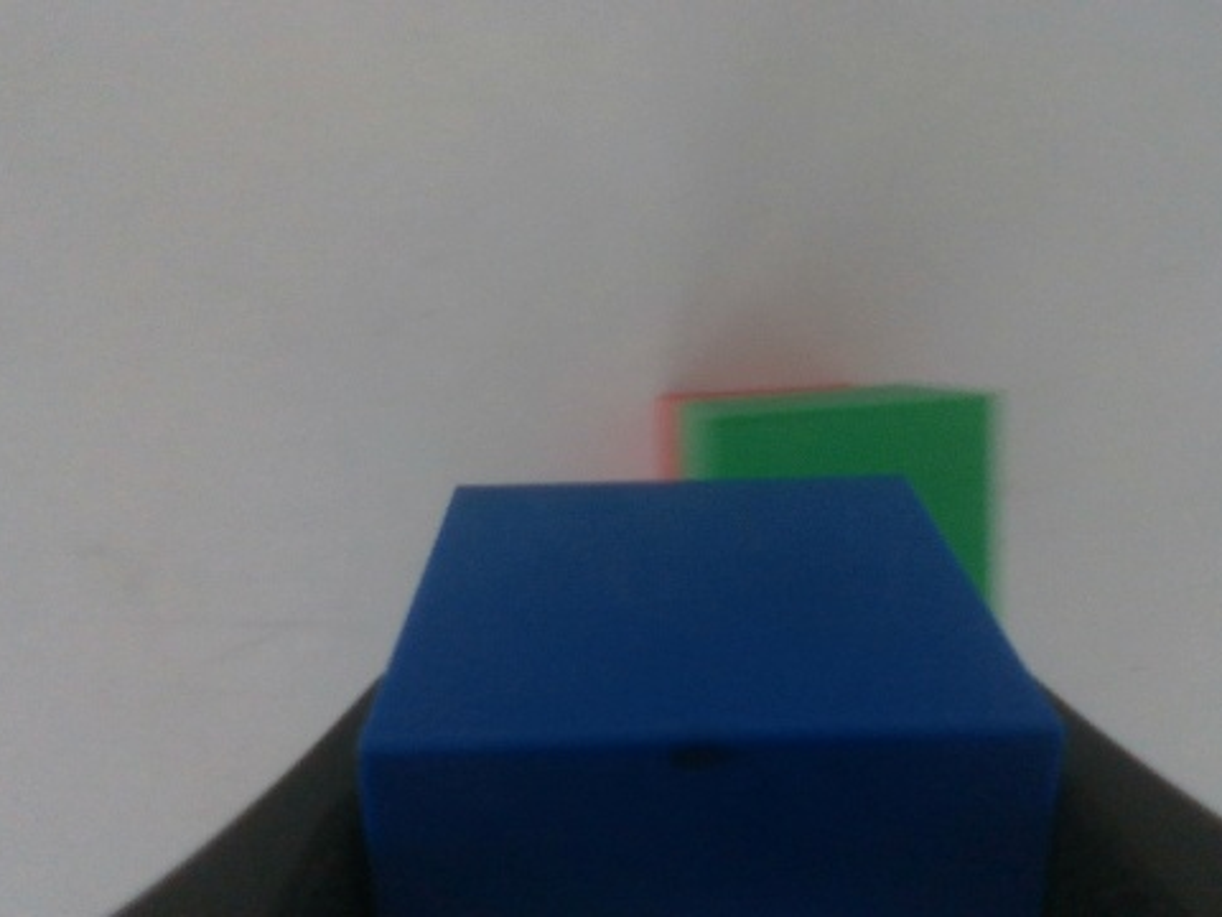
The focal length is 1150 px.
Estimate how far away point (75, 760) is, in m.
0.285
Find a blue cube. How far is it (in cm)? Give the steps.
Location: (711, 717)
Edge pixels: (378, 697), (1042, 697)
Apparent size = 1042 - 378 = 664 px
Physical size: about 5.8 cm
Distance from the camera = focal length * physical size / apparent size = 1150 * 5.8 / 664 = 10.0 cm
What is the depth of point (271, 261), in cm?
27.9
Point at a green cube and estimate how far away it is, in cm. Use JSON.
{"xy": [910, 431], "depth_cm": 20.0}
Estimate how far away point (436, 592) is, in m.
0.120
